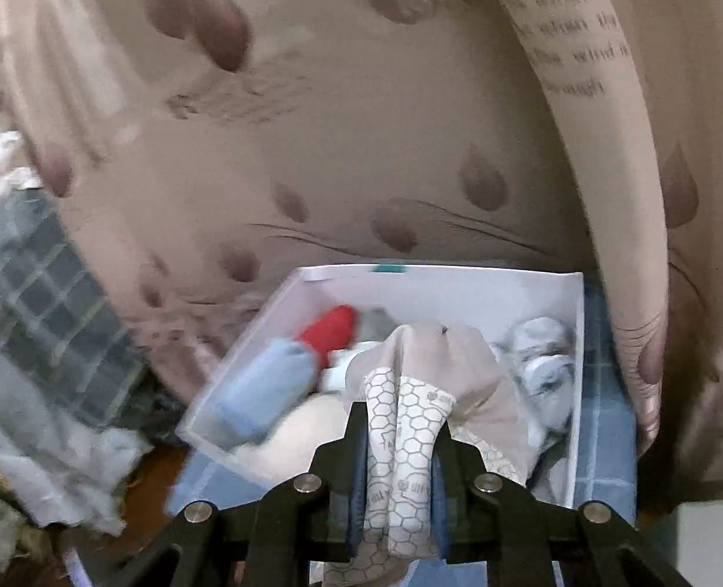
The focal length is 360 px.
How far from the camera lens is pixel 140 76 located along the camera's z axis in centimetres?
39.5

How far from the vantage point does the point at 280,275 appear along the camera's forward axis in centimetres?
63.7

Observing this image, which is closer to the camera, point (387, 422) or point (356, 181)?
point (387, 422)

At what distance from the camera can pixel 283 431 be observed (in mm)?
284

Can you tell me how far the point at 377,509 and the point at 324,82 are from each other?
396mm

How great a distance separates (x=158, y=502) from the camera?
0.875 m

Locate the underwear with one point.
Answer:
(429,385)

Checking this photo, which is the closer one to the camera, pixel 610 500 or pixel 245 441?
pixel 610 500

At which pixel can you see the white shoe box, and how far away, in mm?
(458, 287), 330 mm

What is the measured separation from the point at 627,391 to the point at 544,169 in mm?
238

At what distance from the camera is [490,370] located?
0.118 meters

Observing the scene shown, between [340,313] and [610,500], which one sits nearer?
[610,500]

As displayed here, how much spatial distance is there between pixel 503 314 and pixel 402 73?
257mm

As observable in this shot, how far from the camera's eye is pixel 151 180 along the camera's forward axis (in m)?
0.509

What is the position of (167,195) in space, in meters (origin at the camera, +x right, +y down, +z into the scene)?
(-0.327, -0.167, 0.529)

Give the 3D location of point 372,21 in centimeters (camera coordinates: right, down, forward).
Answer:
(0.3, -25.7, 26.9)

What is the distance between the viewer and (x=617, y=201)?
0.172 meters

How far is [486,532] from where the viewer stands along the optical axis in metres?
0.062

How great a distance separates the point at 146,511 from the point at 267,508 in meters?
1.228
